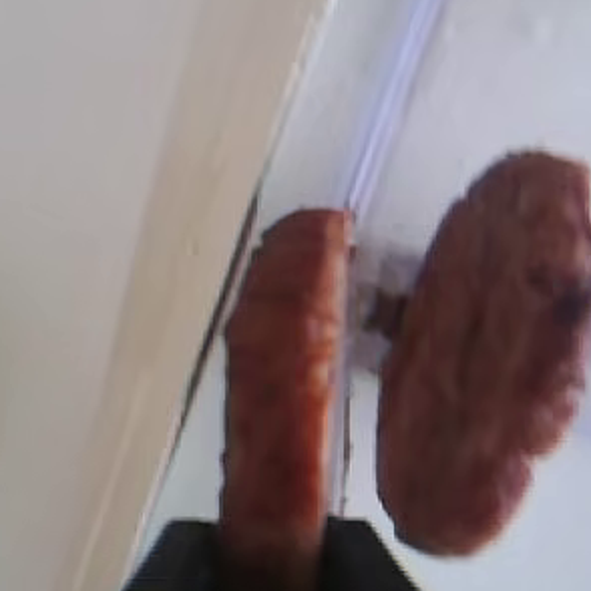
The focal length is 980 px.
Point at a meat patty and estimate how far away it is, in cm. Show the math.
Location: (485, 366)
Edge pixels: (417, 548), (568, 161)
Size in pixels = √((568 − 417)² + (548 − 161)²) = 415 px
True size ≈ 8.1 cm
Distance from the camera = focal length × true size / size in pixels = 980 × 8.1 / 415 = 19.1 cm
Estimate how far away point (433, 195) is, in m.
0.257
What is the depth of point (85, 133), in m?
0.244
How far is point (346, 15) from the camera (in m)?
0.247
